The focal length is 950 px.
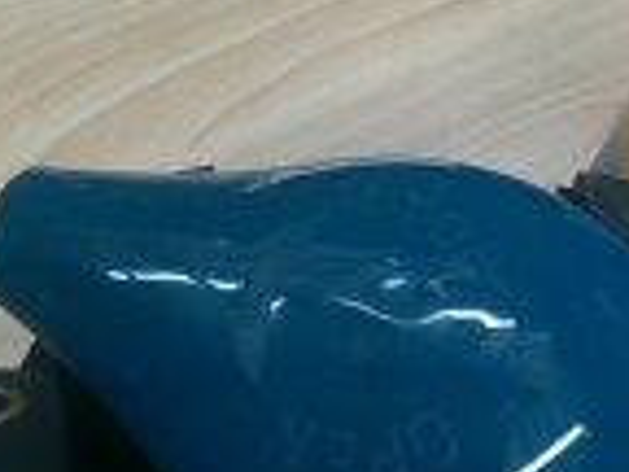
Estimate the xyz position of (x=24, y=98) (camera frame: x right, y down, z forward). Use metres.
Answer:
(-0.077, -0.036, 0.249)

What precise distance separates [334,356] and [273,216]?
1.4 centimetres

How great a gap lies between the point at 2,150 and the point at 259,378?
0.19 m

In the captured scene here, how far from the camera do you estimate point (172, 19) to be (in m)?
0.26

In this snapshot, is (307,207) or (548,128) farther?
(548,128)

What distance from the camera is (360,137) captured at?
248mm

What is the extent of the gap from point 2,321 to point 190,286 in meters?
0.16

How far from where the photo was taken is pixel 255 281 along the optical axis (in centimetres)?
7.6

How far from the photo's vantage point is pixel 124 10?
26.4cm

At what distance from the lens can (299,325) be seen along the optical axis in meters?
0.07

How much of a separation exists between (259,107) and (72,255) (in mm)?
174

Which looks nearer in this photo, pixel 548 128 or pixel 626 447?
pixel 626 447

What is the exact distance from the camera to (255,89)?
0.25 m

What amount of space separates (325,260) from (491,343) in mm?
14

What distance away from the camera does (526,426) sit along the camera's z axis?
0.228 ft

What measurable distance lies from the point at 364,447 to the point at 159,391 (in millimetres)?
17

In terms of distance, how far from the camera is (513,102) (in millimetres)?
257

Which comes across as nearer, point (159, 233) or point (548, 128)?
point (159, 233)

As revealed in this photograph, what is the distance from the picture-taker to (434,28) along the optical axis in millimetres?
267

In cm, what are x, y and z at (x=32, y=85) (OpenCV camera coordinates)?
(-7.5, -4.0, 25.1)

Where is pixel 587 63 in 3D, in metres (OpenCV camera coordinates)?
(0.076, -0.048, 0.264)
